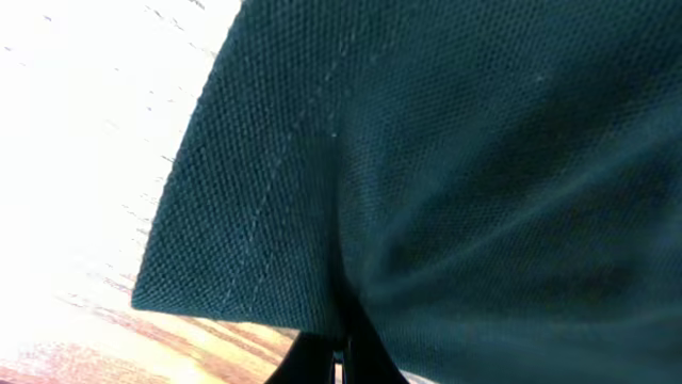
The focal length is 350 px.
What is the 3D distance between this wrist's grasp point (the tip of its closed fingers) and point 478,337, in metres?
0.042

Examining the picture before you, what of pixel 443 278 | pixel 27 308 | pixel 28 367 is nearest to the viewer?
pixel 443 278

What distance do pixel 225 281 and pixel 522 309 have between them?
7.5cm

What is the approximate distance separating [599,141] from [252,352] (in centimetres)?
11.7

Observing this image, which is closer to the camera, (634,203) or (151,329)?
(634,203)

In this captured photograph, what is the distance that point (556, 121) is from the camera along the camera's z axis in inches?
2.58

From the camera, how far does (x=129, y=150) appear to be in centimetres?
7.5

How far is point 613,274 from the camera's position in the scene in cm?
8.3

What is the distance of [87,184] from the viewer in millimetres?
81

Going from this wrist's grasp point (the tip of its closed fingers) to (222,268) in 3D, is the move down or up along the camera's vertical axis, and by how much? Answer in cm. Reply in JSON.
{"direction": "up", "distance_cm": 1.7}

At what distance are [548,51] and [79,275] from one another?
132mm

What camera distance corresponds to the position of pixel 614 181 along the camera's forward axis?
71 mm

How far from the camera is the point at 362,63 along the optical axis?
6.1cm

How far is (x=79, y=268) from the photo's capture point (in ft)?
0.331

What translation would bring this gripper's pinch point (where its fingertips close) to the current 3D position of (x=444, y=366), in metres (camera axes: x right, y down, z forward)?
(0.034, 0.022, 0.015)

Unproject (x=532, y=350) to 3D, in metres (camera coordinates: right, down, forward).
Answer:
(0.057, 0.047, 0.102)

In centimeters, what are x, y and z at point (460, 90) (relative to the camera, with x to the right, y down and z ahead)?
(2.2, -1.9, 6.3)

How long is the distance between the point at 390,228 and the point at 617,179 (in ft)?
0.158

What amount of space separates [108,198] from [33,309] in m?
0.070

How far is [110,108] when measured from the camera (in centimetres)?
6.9

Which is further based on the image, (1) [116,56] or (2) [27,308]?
(2) [27,308]

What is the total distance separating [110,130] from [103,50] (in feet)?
0.056

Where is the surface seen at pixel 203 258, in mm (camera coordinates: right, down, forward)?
(-30, 14, 75)

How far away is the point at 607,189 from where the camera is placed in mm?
72

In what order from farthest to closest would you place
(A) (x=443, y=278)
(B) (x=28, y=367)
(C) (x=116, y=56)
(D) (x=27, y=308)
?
(B) (x=28, y=367), (D) (x=27, y=308), (A) (x=443, y=278), (C) (x=116, y=56)

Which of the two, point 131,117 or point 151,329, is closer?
point 131,117

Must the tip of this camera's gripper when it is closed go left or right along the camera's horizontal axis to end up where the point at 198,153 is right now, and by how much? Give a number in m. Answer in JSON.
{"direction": "left", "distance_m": 0.027}
